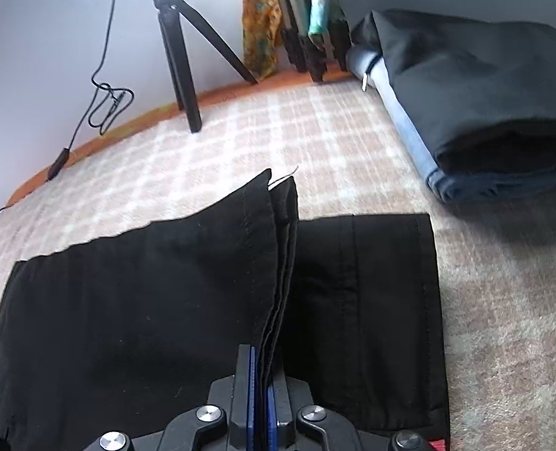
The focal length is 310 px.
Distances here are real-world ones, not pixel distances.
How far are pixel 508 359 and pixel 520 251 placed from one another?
0.072 meters

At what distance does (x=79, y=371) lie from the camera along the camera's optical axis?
0.151m

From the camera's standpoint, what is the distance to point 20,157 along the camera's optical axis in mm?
425

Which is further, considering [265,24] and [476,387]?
[265,24]

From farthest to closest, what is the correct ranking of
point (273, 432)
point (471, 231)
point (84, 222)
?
point (84, 222) > point (471, 231) > point (273, 432)

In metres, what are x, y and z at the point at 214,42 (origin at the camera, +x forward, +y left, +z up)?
(0.336, 0.072, 0.231)

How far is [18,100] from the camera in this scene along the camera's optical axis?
1.160 feet

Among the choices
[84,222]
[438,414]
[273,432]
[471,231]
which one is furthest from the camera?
[84,222]

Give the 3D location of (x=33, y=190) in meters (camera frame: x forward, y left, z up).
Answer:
(0.412, 0.409, 0.078)

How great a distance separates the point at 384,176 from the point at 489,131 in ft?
0.304

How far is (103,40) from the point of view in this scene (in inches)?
13.19

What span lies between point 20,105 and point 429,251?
586 millimetres

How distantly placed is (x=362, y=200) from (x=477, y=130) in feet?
0.310

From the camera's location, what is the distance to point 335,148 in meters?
0.255

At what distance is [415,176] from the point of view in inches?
8.39

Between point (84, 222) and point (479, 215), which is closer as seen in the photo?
point (479, 215)

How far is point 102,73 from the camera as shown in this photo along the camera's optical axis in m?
0.367

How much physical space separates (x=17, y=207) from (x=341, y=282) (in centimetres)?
55.0

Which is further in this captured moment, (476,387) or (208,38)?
(208,38)

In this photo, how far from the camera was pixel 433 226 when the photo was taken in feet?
0.601

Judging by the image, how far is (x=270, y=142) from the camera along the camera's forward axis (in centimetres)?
28.2

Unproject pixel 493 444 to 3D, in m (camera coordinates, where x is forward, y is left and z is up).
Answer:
(0.094, -0.108, -0.097)
